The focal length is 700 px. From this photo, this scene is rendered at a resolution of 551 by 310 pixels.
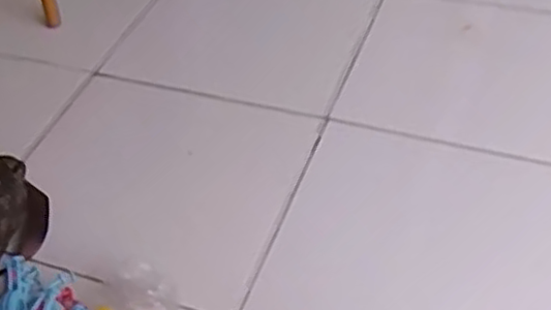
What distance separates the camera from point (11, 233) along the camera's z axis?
825mm

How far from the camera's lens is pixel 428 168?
0.963 meters

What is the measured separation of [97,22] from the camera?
1.222 m

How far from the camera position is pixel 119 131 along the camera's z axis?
106.4cm

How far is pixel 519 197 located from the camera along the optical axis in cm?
94.3

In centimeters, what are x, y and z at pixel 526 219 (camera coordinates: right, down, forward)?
(30.4, 8.4, 92.4)

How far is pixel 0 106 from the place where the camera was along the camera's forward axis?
106.9 centimetres

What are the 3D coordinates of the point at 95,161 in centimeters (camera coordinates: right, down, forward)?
(-26.6, 0.9, 101.7)

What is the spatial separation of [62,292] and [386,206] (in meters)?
0.424

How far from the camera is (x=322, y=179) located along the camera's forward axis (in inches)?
38.02

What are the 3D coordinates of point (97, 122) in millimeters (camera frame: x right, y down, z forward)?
(-277, -51, 1075)

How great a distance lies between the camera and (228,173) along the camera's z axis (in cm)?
99.7

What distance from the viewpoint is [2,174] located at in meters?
0.790

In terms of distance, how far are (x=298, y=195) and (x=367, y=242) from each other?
0.361ft
